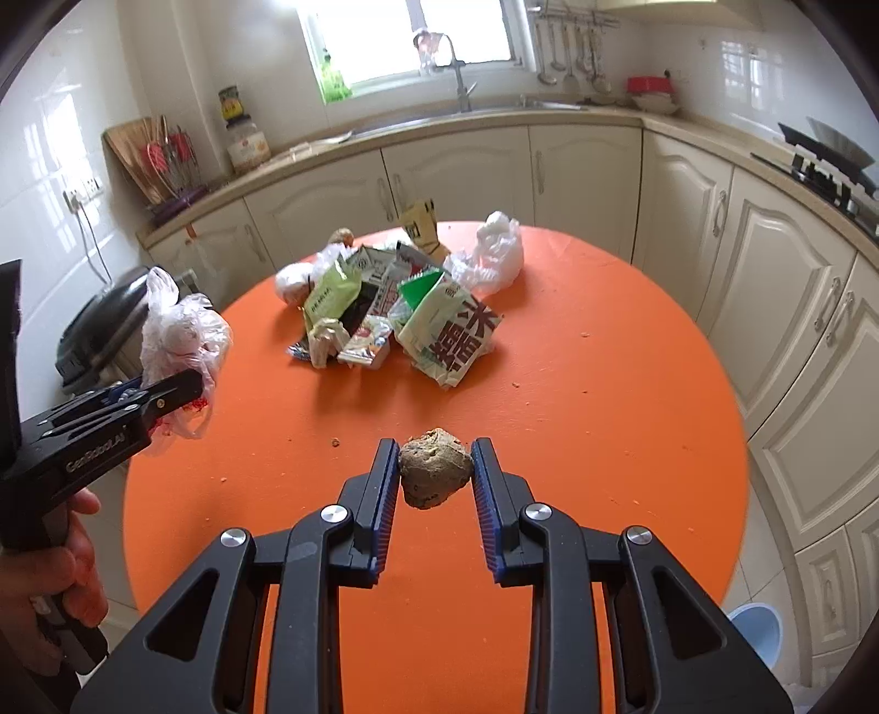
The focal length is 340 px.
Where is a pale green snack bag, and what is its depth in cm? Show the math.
Position in the image: (337, 288)
Edges: (306, 326), (355, 268)
Size in the image = √((355 - 306)² + (326 - 268)²) = 76 px
True size ≈ 7.1 cm
Depth = focal length × true size / size in the image = 340 × 7.1 / 76 = 31.8 cm
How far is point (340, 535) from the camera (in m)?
0.073
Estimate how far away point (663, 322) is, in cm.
24.2
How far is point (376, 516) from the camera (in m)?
0.079
